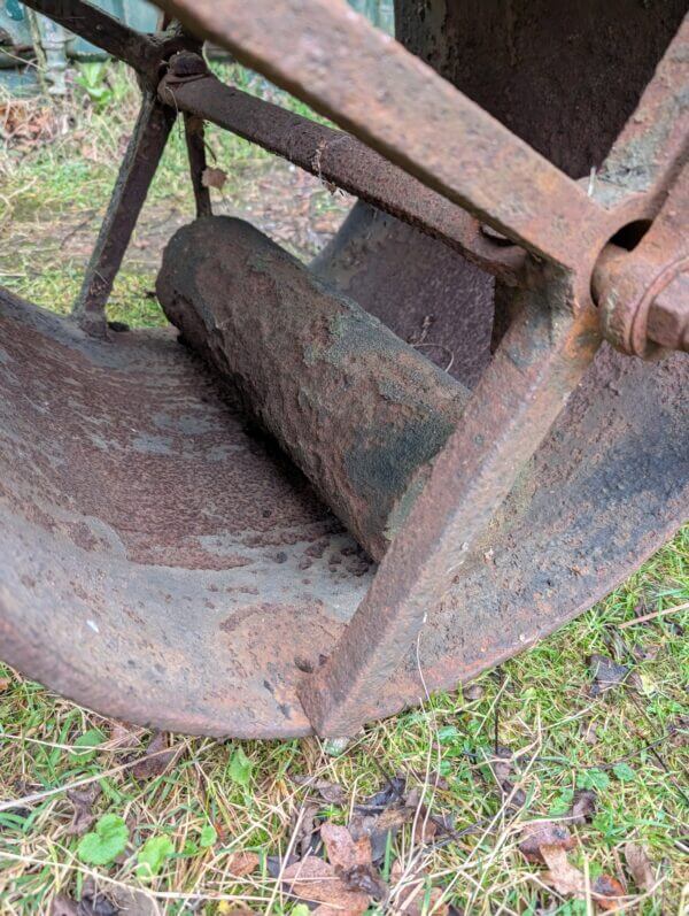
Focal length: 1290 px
<question>The metal frame bar at [455, 502] is how far from the camera? Use mm. Tell me briefly.</question>
<answer>Estimated at 581mm.</answer>
<question>The surface at [62, 672] — depth? Use mm. Tell me briefly.</question>
<answer>561mm.</answer>
<question>How much larger is the depth of the surface at [192, 405] than that of the rusty metal roller at [312, 370]? Use mm. Tell me briefly.</question>
<answer>That's about 142mm.</answer>
<question>Estimate how far from the lens the surface at [299, 637] is. Use mm. Tell me briefly.</question>
<answer>I'd estimate 699mm.</answer>
<question>For this image, determine the depth of the fallen dried leaf at [323, 886]. Use mm. Tell me briefly.</question>
<answer>660mm, roughly.</answer>
<question>Please tell me the depth of the surface at [354, 687] as seen from the camera. Use mm. Tell me briefly.</question>
<answer>I'd estimate 627mm.</answer>
